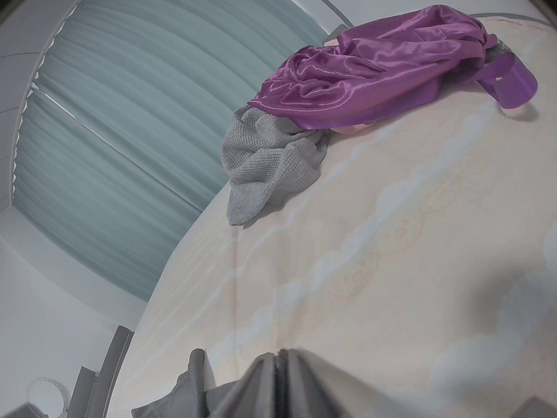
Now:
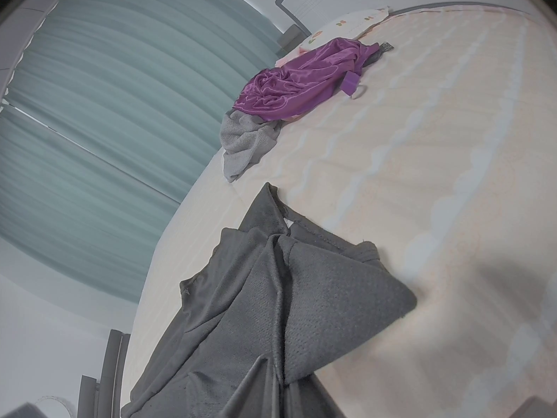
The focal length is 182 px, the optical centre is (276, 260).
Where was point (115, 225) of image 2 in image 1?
[134, 224]
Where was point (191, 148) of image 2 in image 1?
[219, 153]
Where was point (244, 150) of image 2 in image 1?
[258, 182]
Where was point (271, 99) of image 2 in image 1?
[318, 86]
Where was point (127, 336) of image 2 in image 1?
[132, 334]
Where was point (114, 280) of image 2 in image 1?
[128, 277]
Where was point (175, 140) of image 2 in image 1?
[202, 144]
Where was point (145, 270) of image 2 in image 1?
[160, 273]
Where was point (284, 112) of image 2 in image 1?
[341, 116]
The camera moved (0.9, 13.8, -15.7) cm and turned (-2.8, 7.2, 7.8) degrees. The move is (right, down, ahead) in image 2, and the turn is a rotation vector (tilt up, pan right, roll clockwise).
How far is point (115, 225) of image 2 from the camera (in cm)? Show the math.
In image 1: (134, 224)
Lens distortion: too large to triangulate
Depth ≈ 147.6 cm
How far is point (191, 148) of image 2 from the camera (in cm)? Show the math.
In image 1: (219, 153)
Lens distortion: too large to triangulate
Depth ≈ 129.1 cm
